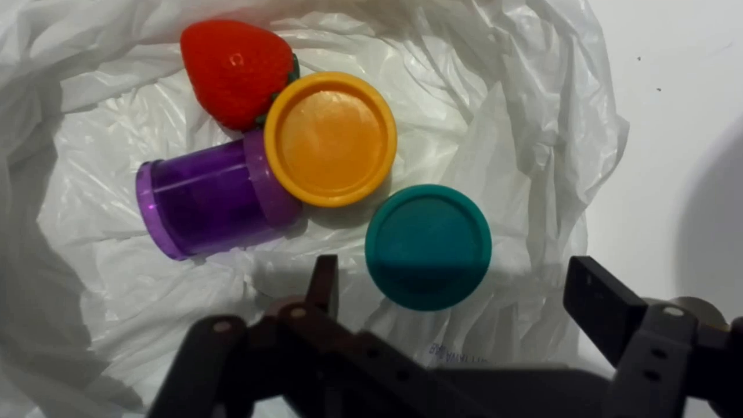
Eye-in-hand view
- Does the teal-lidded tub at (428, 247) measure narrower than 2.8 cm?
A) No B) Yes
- A
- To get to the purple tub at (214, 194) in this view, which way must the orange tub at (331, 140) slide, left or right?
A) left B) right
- A
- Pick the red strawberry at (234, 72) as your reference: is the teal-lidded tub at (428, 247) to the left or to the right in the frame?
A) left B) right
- B
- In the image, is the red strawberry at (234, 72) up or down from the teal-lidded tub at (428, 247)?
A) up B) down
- A
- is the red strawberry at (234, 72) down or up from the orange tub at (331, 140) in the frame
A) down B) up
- B
